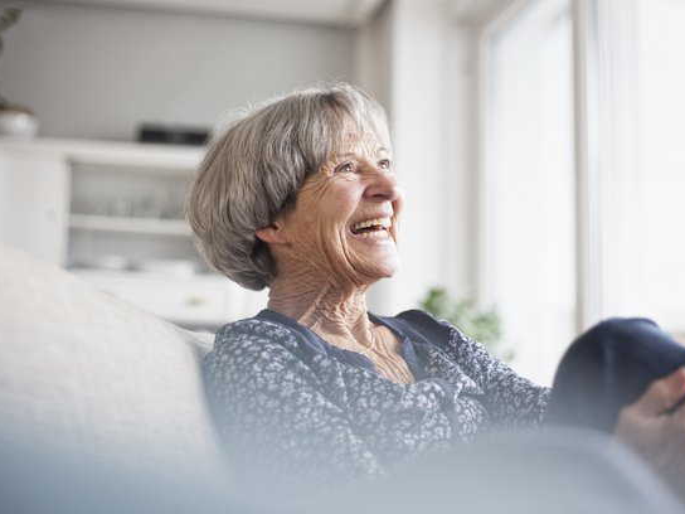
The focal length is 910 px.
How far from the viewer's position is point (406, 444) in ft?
3.58

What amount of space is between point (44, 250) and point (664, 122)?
306cm

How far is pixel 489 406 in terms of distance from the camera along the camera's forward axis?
50.7 inches

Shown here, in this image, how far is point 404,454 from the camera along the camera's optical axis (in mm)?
1082

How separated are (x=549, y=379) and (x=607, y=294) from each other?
3.48 feet

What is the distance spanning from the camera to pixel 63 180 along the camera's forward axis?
187 inches

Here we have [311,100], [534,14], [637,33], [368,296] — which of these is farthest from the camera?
[368,296]

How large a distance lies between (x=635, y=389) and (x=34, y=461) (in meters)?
0.53

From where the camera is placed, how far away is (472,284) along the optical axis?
4670 millimetres

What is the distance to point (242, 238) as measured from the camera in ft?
4.57

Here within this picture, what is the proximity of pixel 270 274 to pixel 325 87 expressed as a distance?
0.32 m

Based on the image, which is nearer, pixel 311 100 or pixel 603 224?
pixel 311 100

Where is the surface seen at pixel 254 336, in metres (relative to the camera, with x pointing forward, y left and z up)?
(1.11, 0.11, -0.10)

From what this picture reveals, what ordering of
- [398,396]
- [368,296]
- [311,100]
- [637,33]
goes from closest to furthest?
[398,396], [311,100], [637,33], [368,296]

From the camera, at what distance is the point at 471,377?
1326 mm

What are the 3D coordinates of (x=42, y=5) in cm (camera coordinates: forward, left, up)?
(517, 169, 141)

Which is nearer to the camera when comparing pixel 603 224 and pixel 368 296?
pixel 603 224

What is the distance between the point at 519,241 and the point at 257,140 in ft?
10.4

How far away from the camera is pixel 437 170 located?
4747 mm

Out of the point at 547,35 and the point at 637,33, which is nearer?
the point at 637,33

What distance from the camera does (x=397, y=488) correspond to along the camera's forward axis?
0.68 m

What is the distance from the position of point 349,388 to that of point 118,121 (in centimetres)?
436

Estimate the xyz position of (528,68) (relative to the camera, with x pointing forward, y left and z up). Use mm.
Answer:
(4343, -885, 897)
